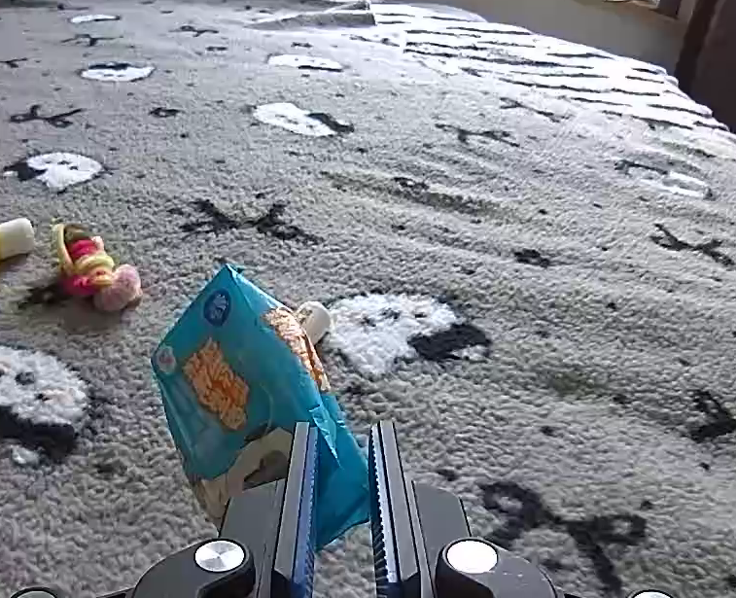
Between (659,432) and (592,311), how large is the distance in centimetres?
10.0

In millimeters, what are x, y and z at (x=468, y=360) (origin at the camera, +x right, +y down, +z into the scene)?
(56, 34, 331)

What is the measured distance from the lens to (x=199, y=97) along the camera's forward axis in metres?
0.576

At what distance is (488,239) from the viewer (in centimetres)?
43.4

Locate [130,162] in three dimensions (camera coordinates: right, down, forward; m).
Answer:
(-0.195, -0.113, 0.460)

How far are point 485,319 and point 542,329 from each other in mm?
37

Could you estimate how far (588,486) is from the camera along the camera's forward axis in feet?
0.874

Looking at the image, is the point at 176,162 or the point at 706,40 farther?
the point at 706,40

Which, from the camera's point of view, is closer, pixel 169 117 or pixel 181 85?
pixel 169 117

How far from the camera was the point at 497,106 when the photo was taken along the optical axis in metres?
0.667

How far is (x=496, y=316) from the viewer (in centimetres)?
36.4

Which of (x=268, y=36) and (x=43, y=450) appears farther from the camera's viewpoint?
(x=268, y=36)

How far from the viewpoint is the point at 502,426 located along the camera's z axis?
0.962 feet

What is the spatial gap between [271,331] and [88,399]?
0.164 meters

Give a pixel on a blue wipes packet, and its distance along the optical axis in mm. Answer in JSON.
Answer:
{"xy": [239, 382], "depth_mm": 150}

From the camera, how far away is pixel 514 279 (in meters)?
0.394

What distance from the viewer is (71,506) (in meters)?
0.220

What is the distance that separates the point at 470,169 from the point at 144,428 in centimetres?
37.7
